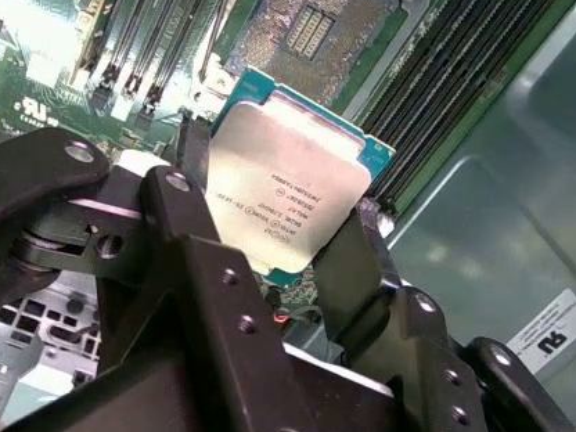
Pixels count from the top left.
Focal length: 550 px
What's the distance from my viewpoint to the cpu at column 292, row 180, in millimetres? Roughly 146mm.
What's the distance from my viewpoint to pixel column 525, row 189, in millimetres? Roughly 223mm.
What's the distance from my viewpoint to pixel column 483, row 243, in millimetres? Roughly 230mm.
